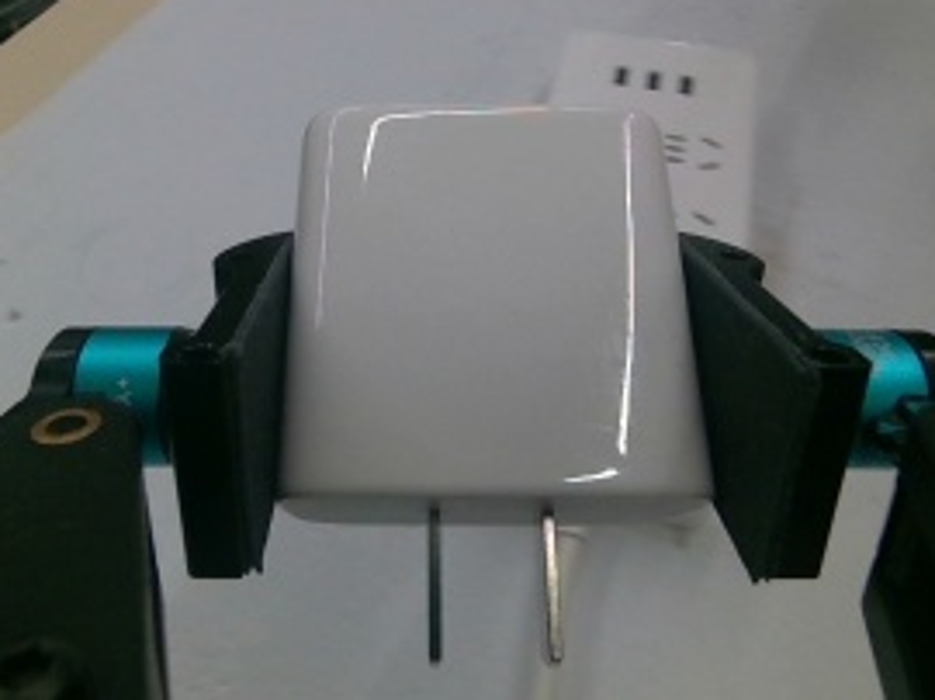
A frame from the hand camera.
Query: Suppose the picture is spun 180°: on which side of the white plug adapter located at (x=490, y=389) does the power strip land, right or left?
Result: Left
Query: Cutting the photo along a vertical line between the power strip and the white plug adapter, which half, left or right, would the power strip end up in?
Result: Right
Query: A robot must reject the incorrect claim about distance to the camera. Which does it reject: the power strip is nearer or the white plug adapter is nearer?
Result: The power strip is nearer
